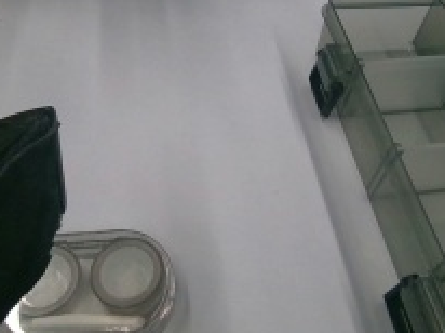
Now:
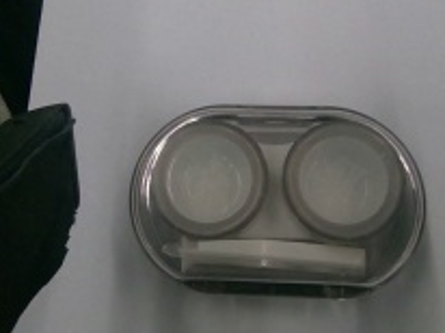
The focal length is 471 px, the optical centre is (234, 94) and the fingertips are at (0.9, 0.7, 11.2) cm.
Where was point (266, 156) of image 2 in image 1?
[81, 263]
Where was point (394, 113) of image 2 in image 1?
[161, 230]
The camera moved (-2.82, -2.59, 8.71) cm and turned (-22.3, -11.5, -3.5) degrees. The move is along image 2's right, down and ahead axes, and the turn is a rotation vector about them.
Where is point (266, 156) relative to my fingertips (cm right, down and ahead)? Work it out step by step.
In image 1: (81, 263)
Lens distortion: small
With the camera's turn undone = (81, 263) rotated by (22.3, 11.5, 3.5) degrees = (183, 64)
Shift in y = 64 - 156 = -92 px
Pixels from centre = 64 - 94 = -30 px
Depth = (focal length * move down - pixels from centre * move ahead) / shift = (471 * (-2.59) - (-30) * 8.71) / (-92) = (-1219.89 - (-261.3)) / (-92) = -958.59 / (-92) = 10.4 cm
Right of the camera = (x - centre x) * depth / focal length = (266 - 234) * 10.4 / 471 = 0.7 cm
Down from the camera = (y - centre y) * depth / focal length = (156 - 94) * 10.4 / 471 = 1.4 cm
Offset = (right, down, depth) - fingertips = (0.7, 1.4, 10.4) - (0.9, 0.7, 11.2) = (-0.2, 0.7, -0.8) cm
Between the fingers? yes
